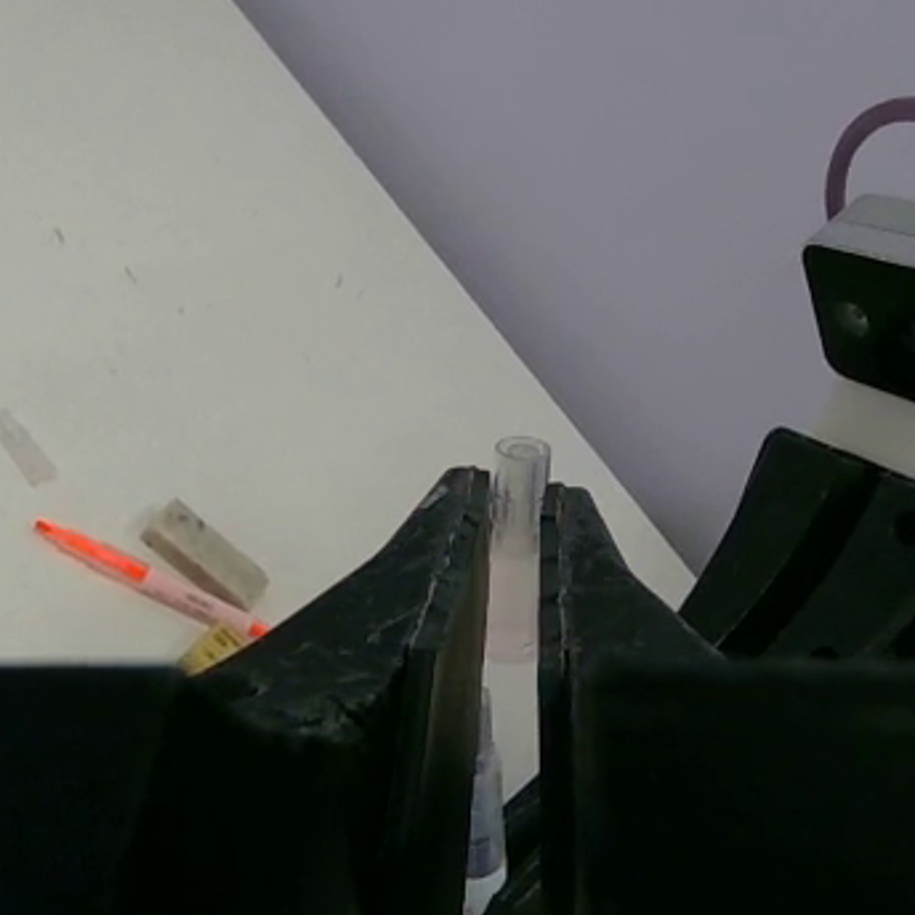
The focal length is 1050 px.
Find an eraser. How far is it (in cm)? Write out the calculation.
Position in the image: (206, 549)
Endpoints: (153, 514), (256, 602)
Size in pixels = √((256 - 153)² + (602 - 514)²) = 135 px
True size ≈ 5.6 cm
Depth = focal length · true size / size in pixels = 1050 · 5.6 / 135 = 43.6 cm
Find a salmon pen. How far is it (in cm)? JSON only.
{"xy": [144, 575], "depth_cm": 41.0}
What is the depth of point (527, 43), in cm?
73.0
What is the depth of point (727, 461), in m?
0.757
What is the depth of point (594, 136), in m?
0.730
